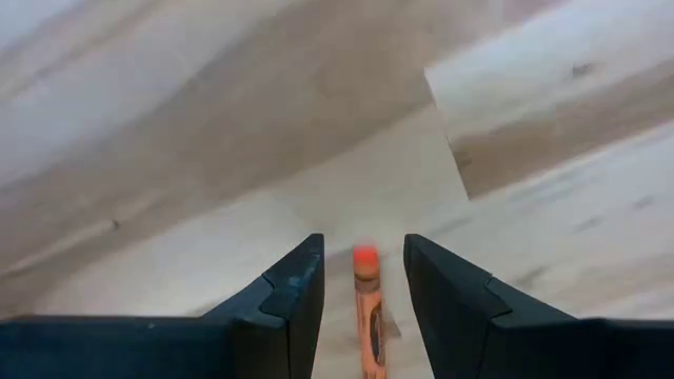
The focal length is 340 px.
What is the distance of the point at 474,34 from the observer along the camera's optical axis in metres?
0.090

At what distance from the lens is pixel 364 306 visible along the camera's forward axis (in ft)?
0.396

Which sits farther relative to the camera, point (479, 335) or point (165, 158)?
point (165, 158)

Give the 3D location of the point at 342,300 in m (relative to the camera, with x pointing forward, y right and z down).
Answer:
(0.124, 0.001, 0.039)

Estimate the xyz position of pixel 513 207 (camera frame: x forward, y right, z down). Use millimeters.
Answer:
(109, 56, 5)

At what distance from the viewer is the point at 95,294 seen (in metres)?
0.125

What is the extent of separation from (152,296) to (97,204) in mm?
38

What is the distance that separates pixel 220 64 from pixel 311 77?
2.5 centimetres

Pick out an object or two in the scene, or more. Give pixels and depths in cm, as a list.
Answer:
- thin red-orange crayon (368, 315): 12.2 cm

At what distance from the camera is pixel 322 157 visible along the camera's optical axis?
0.341ft

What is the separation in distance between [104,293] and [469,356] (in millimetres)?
126

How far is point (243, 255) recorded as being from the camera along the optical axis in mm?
117

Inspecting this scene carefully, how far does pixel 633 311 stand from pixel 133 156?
18.0 centimetres

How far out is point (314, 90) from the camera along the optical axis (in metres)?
0.097

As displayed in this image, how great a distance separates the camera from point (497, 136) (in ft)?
0.329

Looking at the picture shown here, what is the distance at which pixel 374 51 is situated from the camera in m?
0.092

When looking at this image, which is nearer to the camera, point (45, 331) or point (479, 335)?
point (45, 331)
